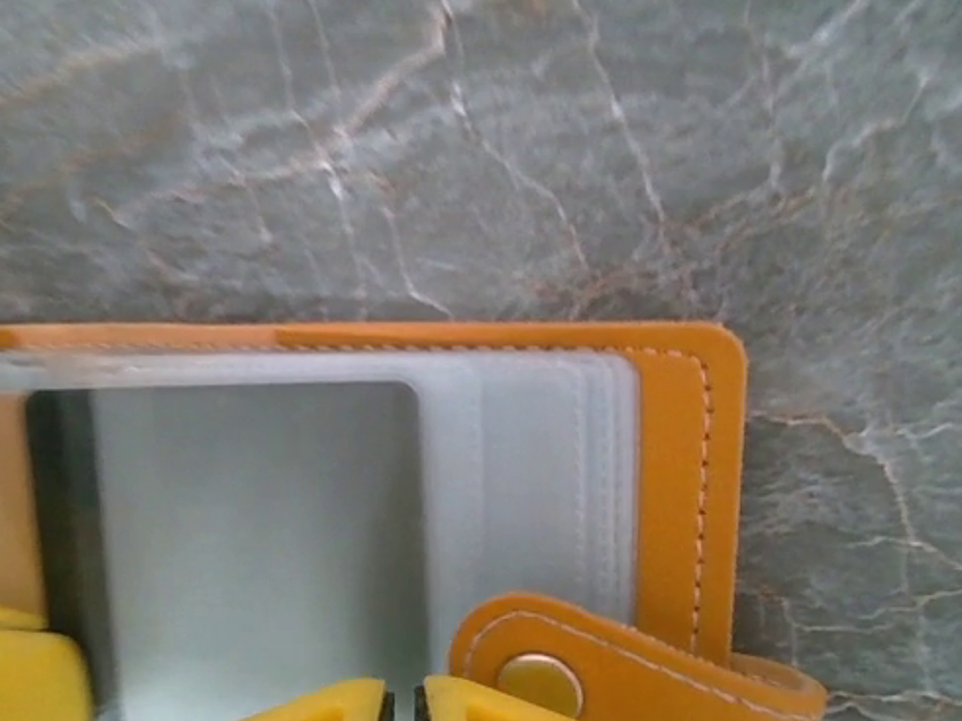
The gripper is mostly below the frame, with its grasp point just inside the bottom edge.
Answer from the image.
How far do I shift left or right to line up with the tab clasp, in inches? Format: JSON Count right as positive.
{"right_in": 1.0}

